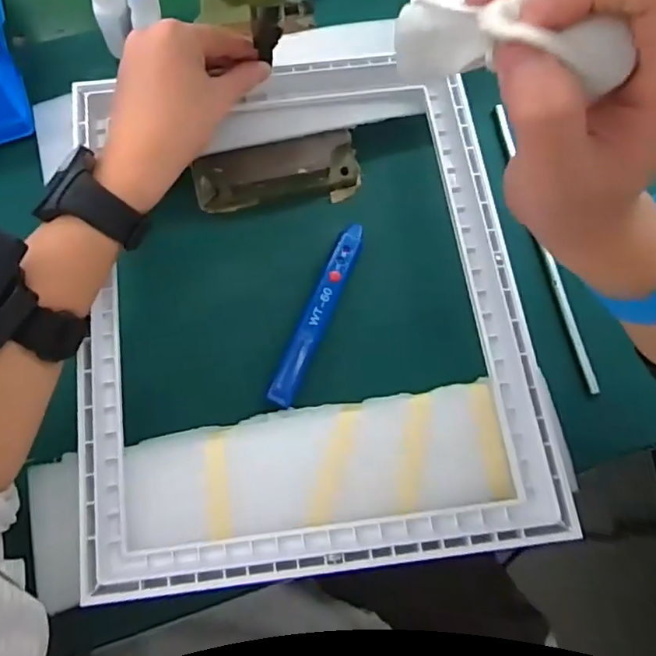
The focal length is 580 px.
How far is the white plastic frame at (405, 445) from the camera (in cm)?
37.3
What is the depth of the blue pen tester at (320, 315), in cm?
41.3
